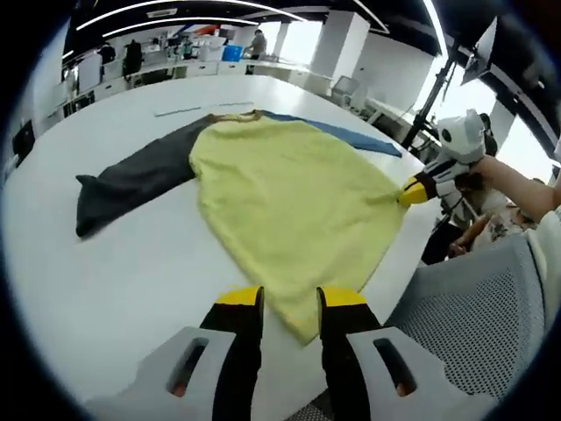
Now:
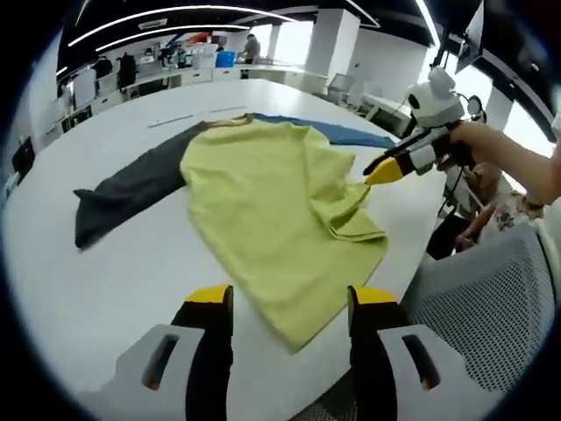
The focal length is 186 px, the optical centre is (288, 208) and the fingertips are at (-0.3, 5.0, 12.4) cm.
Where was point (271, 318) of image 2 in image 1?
[282, 311]
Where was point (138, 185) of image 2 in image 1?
[146, 174]
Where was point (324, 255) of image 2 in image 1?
[334, 255]
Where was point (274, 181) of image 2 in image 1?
[286, 179]
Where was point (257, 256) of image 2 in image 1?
[269, 252]
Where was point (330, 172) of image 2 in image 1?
[341, 175]
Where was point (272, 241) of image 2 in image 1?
[284, 238]
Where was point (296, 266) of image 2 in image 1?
[307, 263]
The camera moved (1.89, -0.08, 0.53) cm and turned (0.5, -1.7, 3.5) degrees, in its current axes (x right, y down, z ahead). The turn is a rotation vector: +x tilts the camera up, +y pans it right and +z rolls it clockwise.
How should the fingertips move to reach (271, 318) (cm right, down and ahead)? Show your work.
Match in image 1: (282, 311)
Lens distortion: too large to triangulate
Depth ≈ 13.2 cm
Right of the camera ≈ -1.3 cm
Down from the camera ≈ 8.9 cm
Offset = (right, down, depth) − fingertips = (-1.3, 8.9, 13.2) − (-0.3, 5.0, 12.4) = (-1.0, 3.9, 0.8) cm
Between the fingers? no
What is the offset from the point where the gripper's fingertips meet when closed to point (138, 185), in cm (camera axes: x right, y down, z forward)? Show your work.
Match in image 1: (146, 174)
Lens distortion: too large to triangulate
Depth ≈ 19.9 cm
Right of the camera ≈ -21.1 cm
Down from the camera ≈ -3.3 cm
Offset = (right, down, depth) − fingertips = (-21.1, -3.3, 19.9) − (-0.3, 5.0, 12.4) = (-20.8, -8.3, 7.5) cm
Between the fingers? no
